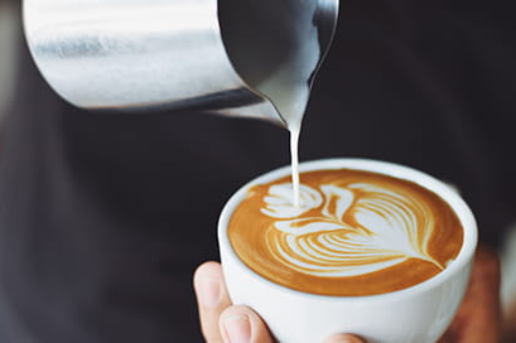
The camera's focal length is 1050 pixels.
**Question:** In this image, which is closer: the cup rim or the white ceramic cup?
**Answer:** the white ceramic cup

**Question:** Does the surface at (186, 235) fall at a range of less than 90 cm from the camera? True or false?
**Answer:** true

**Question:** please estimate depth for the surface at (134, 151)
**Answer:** around 57.9 cm

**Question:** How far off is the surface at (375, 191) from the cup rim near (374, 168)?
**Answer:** around 1.9 cm

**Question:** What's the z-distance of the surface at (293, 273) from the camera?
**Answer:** around 41.1 cm

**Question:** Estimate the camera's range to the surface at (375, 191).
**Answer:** around 46.5 cm

